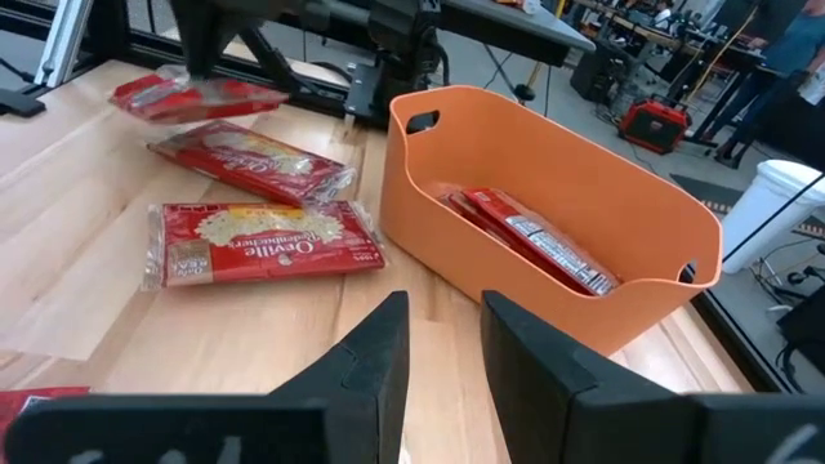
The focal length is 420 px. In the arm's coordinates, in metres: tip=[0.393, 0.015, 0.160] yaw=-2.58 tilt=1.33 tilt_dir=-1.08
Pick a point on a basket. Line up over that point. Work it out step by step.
Basket: pixel (517, 168)
Going straight down, the gripper lands: below the image
Error right in the image ≈ 0.139 m
Error up in the image ≈ 0.343 m
Image right, in the arm's axes = (cos(yaw), sin(yaw)) = (cos(-2.58), sin(-2.58)) = (-0.846, -0.533)
Image up, in the arm's axes = (-sin(yaw), cos(yaw)) = (0.533, -0.846)
Move = error right × image right + error up × image up = 0.139 × (-0.846, -0.533) + 0.343 × (0.533, -0.846) = (0.065, -0.364) m
Goal = tip + move = (0.393, 0.015) + (0.065, -0.364) = (0.458, -0.349) m
Distance to move = √(0.065² + (-0.364)²) = 0.370 m
Lined up to begin with (within 0.02 m)? 0.370 ≥ 0.02, so no
